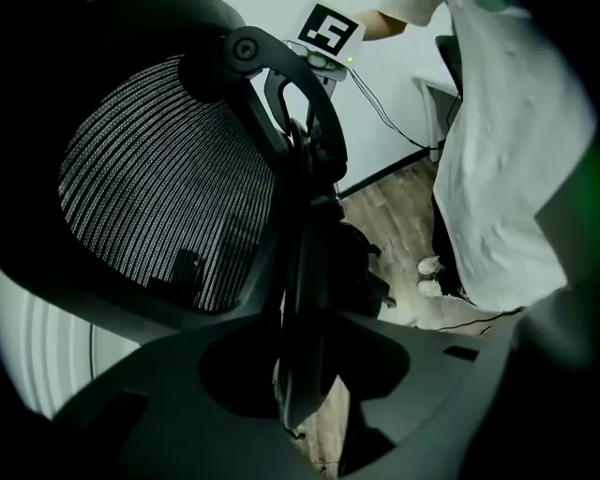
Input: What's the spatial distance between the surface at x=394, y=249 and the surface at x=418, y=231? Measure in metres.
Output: about 0.221 m
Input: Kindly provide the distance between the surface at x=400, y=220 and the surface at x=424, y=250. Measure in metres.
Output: about 0.276 m
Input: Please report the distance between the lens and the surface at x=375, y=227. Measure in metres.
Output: about 1.038 m
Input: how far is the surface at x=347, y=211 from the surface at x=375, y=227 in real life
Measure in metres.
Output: about 0.307 m
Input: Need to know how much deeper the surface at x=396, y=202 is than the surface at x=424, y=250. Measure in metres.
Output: about 0.209 m
